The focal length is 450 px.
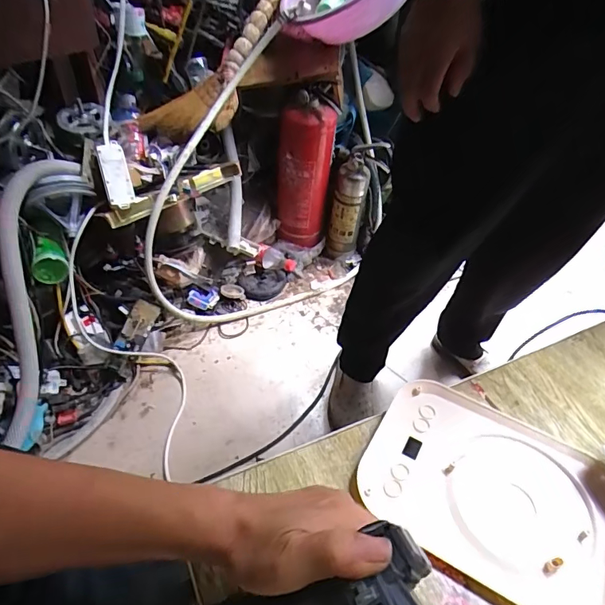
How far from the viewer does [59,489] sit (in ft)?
0.962

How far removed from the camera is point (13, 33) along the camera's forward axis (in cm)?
75.2

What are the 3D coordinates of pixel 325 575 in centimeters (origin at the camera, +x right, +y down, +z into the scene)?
(1.3, 15.8, 26.0)

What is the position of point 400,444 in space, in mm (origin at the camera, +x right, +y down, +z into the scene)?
(98, 142, 448)

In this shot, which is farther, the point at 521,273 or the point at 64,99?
the point at 64,99

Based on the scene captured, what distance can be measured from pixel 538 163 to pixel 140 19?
2.806 ft

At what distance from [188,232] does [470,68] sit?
2.666 ft

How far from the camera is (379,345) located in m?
0.927

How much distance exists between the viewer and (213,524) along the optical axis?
0.977 ft

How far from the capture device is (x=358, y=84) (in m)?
1.305

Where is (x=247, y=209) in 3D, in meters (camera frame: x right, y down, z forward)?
(-0.153, -0.256, 1.239)

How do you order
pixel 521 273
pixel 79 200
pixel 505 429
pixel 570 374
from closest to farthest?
pixel 505 429 < pixel 570 374 < pixel 521 273 < pixel 79 200

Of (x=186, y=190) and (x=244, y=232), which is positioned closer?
(x=186, y=190)

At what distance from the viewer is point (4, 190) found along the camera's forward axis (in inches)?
37.02

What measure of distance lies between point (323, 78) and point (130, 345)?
2.594ft

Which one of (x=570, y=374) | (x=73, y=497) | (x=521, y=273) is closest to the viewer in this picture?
(x=73, y=497)

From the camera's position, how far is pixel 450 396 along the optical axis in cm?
49.3

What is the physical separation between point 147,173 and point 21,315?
1.347ft

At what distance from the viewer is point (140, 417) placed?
957 mm

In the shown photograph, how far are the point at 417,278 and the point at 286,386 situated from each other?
414mm

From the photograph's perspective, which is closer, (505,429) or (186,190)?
(505,429)

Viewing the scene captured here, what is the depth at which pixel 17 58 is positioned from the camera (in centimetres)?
81.0

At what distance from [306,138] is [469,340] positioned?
0.639 metres
